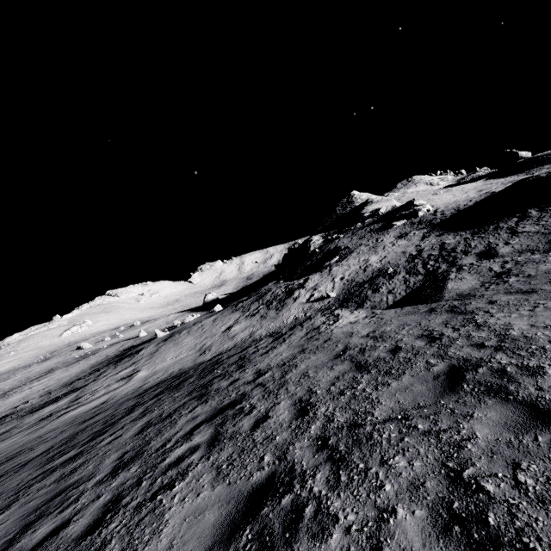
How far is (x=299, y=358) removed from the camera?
10273 millimetres

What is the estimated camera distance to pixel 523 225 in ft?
56.8

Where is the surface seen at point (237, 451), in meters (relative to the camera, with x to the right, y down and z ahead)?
(-0.75, 3.47, 5.43)

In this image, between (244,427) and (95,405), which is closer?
(244,427)

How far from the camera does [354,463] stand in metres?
3.98

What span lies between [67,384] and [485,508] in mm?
34112

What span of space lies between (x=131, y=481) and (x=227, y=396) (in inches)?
136

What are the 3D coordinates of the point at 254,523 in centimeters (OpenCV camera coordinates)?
(-27, 322, 357)

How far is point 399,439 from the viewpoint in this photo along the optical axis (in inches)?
162

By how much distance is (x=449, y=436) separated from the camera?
3799 millimetres

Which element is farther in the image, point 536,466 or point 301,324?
point 301,324

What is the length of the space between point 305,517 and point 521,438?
2803 millimetres

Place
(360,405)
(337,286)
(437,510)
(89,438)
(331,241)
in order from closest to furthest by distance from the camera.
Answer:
(437,510), (360,405), (89,438), (337,286), (331,241)

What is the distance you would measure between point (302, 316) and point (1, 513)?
16.4 m

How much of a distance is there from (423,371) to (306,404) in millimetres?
2665

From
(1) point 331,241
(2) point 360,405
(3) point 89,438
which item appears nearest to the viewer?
(2) point 360,405

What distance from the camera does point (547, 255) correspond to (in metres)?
12.4

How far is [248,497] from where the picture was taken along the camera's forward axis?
409 cm

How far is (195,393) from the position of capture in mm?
10586

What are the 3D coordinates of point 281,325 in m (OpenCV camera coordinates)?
(0.47, 3.58, 19.94)

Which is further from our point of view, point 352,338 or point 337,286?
point 337,286

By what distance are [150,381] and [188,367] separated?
2437mm

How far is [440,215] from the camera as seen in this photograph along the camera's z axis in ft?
114
